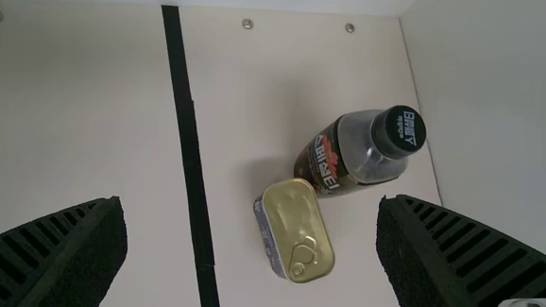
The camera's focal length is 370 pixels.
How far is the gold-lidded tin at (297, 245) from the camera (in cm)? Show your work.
Actual size ≈ 9.9 cm
Edge pixels: (278, 182), (308, 280)
Apparent size = √((308 - 278)² + (280 - 182)²) = 102 px
Distance from the camera = focal length × actual size / apparent size = 370 × 9.9 / 102 = 35.9 cm
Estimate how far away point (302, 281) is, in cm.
35.4
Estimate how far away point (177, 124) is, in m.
0.394
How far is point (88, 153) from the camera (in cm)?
36.1
